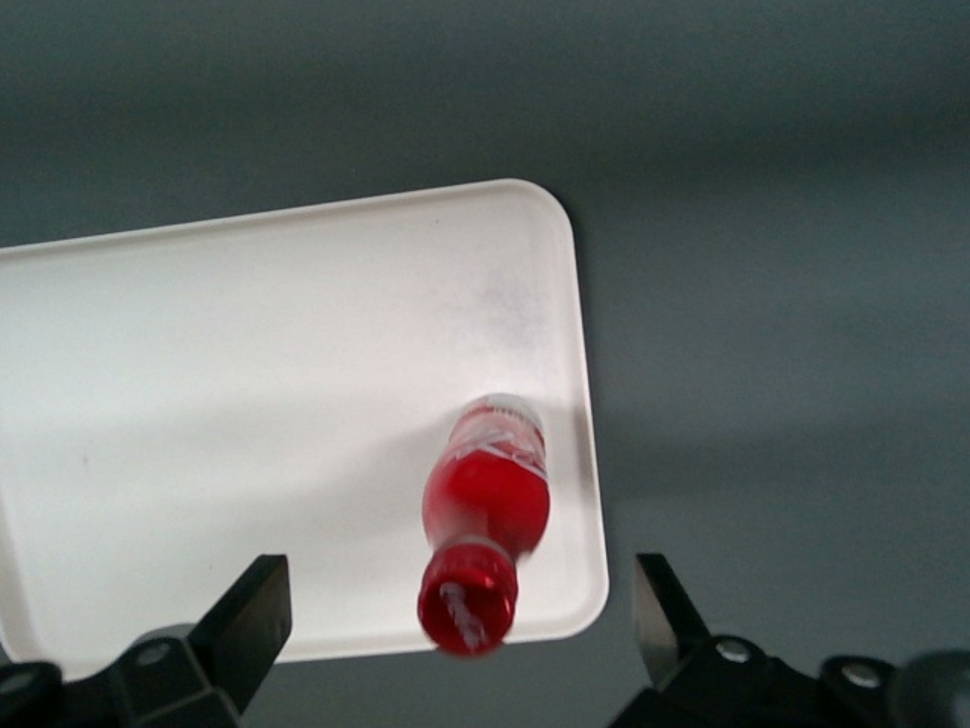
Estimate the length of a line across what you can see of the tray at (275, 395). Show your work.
True span ≈ 27.2 cm
Opposite edges: (268, 214), (309, 659)
Span in the image = sqrt((309 - 268)^2 + (659 - 214)^2) = 447 px
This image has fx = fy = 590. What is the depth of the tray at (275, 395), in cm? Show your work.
Depth = focal length * true span / span in the image = 590 * 27.2 / 447 = 35.9 cm
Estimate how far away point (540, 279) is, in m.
0.326
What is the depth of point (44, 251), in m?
0.334
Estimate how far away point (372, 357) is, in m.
0.336
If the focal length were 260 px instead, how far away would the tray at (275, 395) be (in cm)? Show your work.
Depth = focal length * true span / span in the image = 260 * 27.2 / 447 = 15.8 cm
